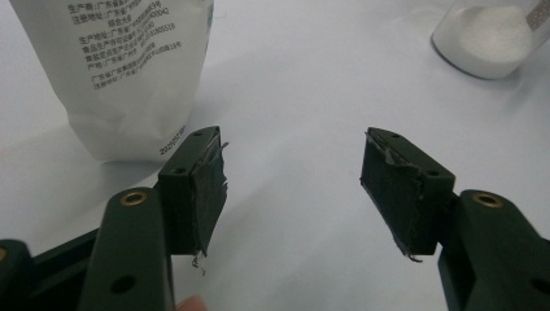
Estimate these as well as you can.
Query: If I drew a straight line from the surface at (217, 279) to the surface at (314, 92), how long would it be (inches)? No need to be exact.
Result: 5 inches
Query: Quick one: depth of the surface at (488, 106) (inches)? No need to be exact.
Result: 9 inches
Query: does the surface at (455, 198) sit closer to the lens than the surface at (330, 220) does
Result: yep
Query: Compute the depth of the surface at (401, 280) in camera coordinates. I need it in inches. No need to be exact.
Result: 5 inches
Query: Can you tell how far the surface at (314, 92) is from the camera (inches)? No need to be exact.
Result: 8 inches
Query: farther from camera: the surface at (440, 128) or the surface at (217, 279)?
Result: the surface at (440, 128)
